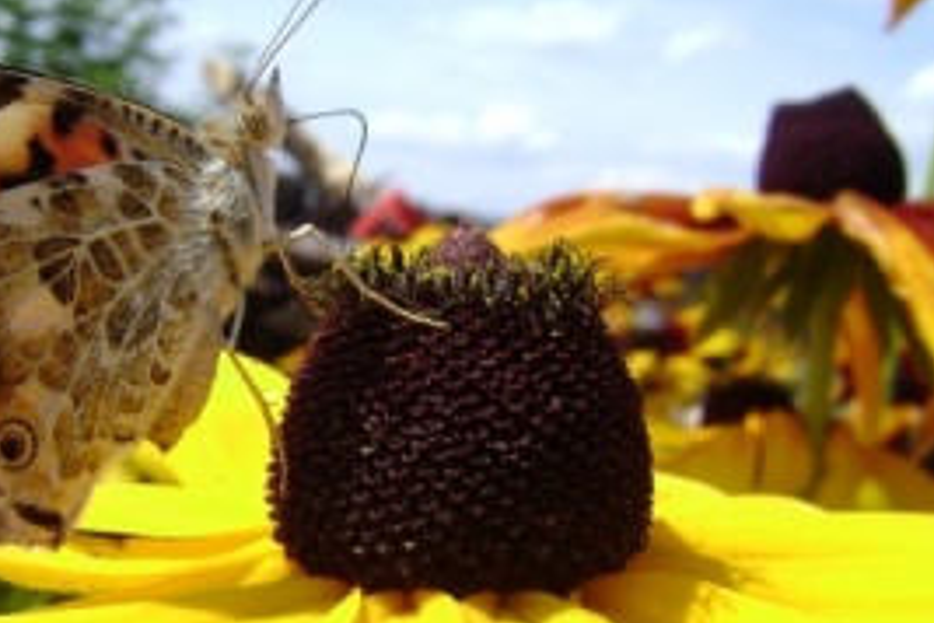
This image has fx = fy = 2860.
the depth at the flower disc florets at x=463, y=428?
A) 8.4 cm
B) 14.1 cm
B) 14.1 cm

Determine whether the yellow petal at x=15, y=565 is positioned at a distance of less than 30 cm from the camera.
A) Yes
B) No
A) Yes

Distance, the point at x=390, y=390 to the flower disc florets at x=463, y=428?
0.5 cm

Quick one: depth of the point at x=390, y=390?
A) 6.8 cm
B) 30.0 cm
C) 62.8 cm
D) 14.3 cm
D) 14.3 cm

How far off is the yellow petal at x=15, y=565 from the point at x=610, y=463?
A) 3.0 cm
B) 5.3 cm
A) 3.0 cm

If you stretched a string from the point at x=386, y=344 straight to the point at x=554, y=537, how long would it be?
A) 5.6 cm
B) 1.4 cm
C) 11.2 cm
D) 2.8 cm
B) 1.4 cm

